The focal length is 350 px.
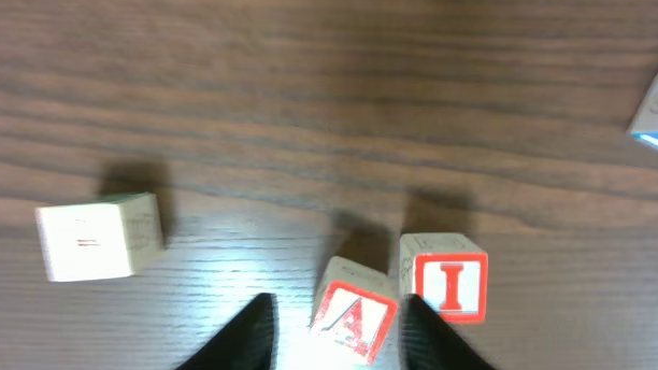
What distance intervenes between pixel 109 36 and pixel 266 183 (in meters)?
0.095

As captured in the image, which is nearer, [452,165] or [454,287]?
[454,287]

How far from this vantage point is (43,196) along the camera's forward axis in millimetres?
166

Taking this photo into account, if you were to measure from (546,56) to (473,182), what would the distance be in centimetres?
6.5

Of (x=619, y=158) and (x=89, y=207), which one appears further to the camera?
(x=619, y=158)

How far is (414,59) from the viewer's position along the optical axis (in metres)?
0.155

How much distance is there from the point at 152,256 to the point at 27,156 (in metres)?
0.075

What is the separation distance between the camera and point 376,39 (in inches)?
6.06

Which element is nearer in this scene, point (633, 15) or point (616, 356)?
point (633, 15)

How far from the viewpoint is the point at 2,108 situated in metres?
0.160

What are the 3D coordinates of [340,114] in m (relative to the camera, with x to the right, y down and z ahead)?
(0.005, -0.032, 0.159)

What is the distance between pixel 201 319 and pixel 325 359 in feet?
0.214

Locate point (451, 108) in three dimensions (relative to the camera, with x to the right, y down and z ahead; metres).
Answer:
(0.056, -0.035, 0.158)

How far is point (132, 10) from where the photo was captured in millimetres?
154

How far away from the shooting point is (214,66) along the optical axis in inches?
6.17

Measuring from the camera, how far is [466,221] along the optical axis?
165 mm

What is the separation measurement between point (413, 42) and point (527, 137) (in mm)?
68

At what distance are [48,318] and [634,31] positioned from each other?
1.010ft

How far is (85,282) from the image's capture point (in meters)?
0.171

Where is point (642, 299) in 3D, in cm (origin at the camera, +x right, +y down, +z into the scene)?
(15.7, 5.8, 17.0)

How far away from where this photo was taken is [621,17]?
151 mm
